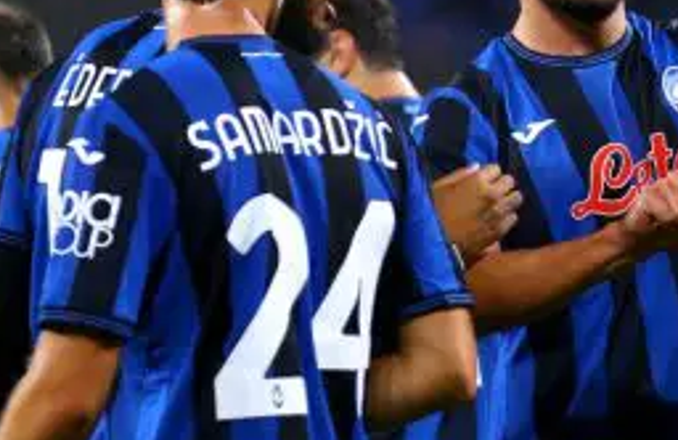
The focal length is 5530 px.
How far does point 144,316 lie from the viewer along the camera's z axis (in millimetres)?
8659

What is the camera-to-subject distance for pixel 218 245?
8.65 m

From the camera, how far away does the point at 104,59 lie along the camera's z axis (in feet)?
34.7

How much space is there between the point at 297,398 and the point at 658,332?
2.42 metres

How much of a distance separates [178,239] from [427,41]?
3690cm

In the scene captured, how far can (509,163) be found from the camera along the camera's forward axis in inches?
439

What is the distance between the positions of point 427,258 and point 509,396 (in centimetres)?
199

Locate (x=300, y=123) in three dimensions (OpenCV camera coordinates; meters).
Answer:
(-0.06, -0.15, 8.83)

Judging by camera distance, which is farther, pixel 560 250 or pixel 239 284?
pixel 560 250

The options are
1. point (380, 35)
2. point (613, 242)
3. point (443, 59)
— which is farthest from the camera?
point (443, 59)

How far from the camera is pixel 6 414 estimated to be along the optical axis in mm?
8519

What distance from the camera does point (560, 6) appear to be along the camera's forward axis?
37.0 feet

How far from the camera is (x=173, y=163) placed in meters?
8.64

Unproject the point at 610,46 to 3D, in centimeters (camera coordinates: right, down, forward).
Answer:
(56, -36, 1140)

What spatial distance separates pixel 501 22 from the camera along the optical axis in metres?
50.2

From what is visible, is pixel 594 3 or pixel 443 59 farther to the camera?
pixel 443 59

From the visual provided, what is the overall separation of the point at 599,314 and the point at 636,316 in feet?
0.25

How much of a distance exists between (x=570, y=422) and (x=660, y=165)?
559 mm

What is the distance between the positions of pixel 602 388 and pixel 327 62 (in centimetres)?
342

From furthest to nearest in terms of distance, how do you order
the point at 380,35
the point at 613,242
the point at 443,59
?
the point at 443,59 > the point at 380,35 > the point at 613,242

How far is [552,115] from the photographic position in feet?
36.8

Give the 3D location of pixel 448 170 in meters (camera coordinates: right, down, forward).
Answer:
(0.22, -0.10, 11.05)

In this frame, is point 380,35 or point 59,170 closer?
point 59,170
